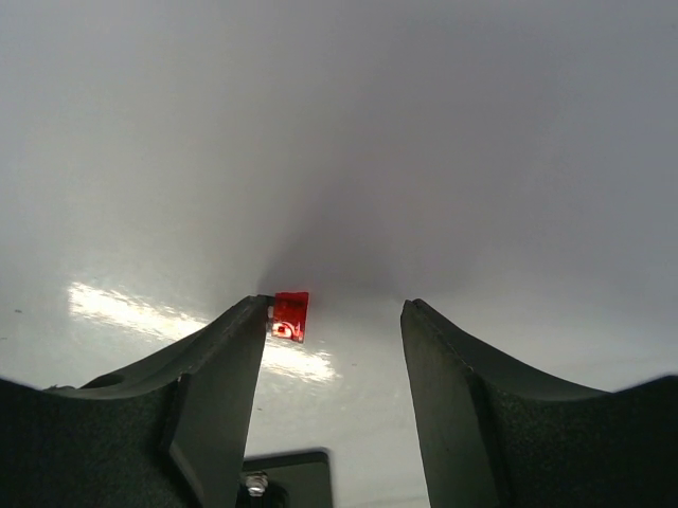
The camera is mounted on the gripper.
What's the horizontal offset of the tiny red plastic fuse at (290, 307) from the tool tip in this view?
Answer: 1.3 cm to the left
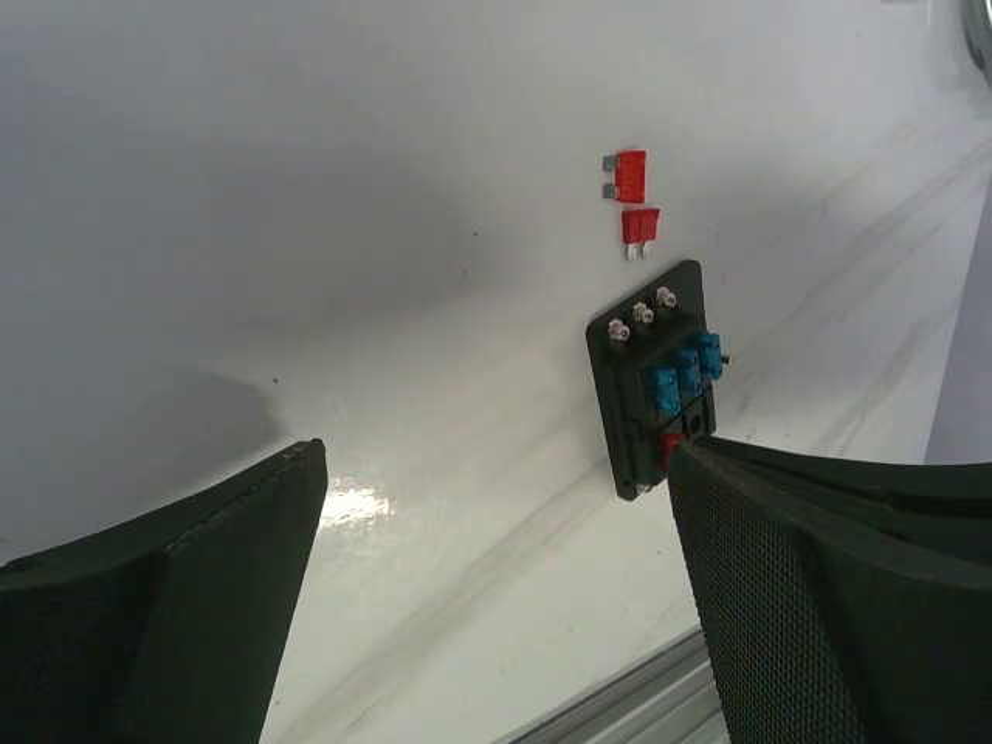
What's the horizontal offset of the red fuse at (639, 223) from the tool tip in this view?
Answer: 6.1 cm to the right
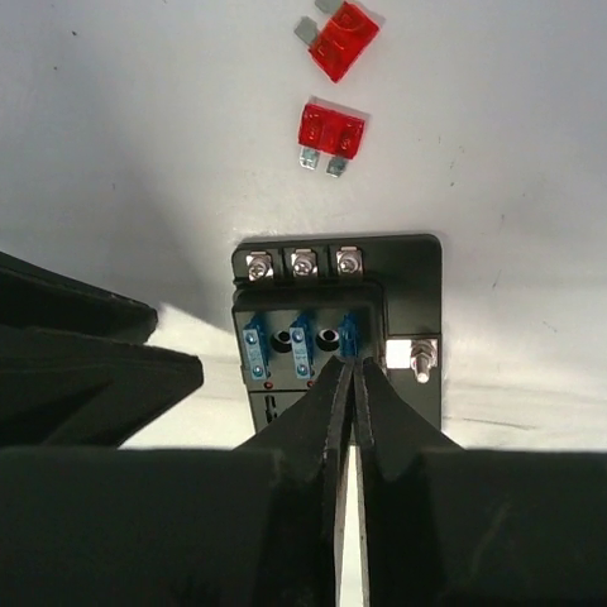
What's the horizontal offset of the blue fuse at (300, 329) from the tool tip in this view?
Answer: 1.4 cm to the left
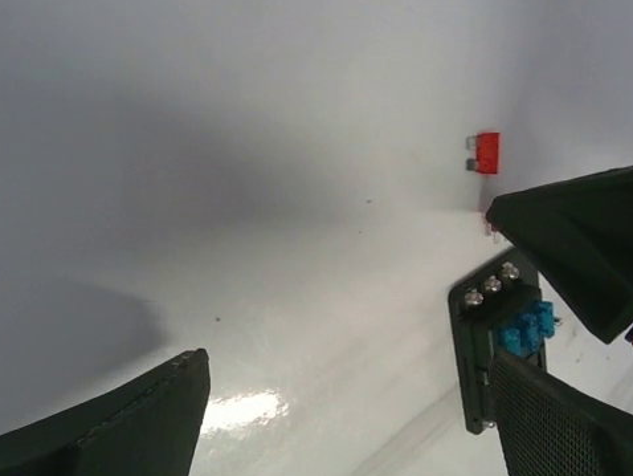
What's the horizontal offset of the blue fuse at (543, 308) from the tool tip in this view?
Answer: 10.1 cm to the right
